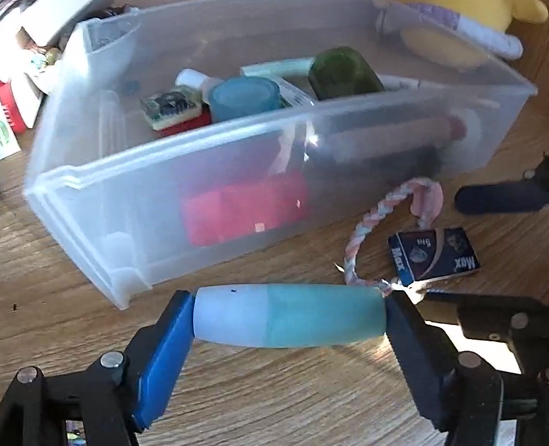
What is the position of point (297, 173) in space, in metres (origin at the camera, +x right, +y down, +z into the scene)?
(0.008, -0.018, 0.114)

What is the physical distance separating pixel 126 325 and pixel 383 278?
0.387ft

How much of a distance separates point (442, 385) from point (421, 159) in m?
0.116

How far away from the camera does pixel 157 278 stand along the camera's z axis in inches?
5.16

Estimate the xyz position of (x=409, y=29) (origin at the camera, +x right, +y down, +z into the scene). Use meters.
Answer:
(0.113, -0.164, 0.217)

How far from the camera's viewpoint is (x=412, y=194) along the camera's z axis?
0.173 m

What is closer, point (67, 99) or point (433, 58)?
point (67, 99)

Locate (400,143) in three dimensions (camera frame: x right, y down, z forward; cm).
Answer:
(5.4, -3.4, 12.7)

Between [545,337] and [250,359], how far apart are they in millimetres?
111

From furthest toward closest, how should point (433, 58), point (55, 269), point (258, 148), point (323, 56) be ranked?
point (433, 58) > point (323, 56) > point (55, 269) > point (258, 148)

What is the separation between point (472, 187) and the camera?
160mm

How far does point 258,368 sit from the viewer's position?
4.60 inches

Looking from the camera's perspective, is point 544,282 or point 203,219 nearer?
point 203,219

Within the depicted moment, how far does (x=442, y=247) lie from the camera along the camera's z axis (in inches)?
5.54

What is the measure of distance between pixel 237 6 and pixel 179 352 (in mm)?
213

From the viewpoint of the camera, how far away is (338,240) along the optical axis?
155 mm

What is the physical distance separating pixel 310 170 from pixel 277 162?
0.017 metres

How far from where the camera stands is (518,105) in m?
0.146

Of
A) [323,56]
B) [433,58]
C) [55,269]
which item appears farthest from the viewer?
[433,58]

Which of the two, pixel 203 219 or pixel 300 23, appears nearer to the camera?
pixel 203 219

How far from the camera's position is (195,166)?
0.089 metres

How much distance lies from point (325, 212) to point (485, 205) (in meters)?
0.097

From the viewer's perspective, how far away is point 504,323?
92mm
